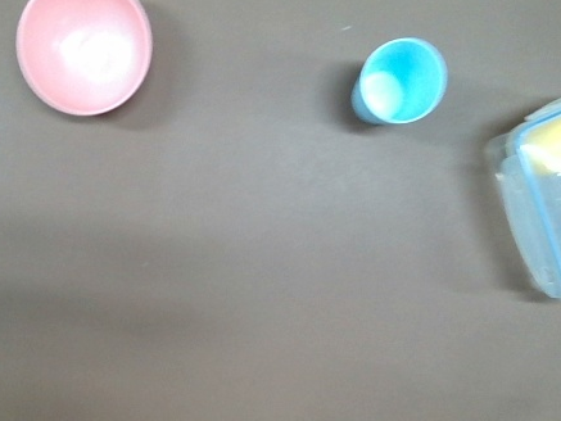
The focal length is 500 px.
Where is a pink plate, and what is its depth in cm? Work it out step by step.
Location: (85, 32)
Edges: (17, 43), (150, 43)
Apparent span = 150 − 17 = 133 px
Physical span ≈ 14.1 cm
Depth = focal length × physical span ÷ apparent span = 500 × 14.1 ÷ 133 = 53.0 cm
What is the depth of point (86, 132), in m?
0.569
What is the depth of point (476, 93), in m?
0.544
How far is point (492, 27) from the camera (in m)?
0.533
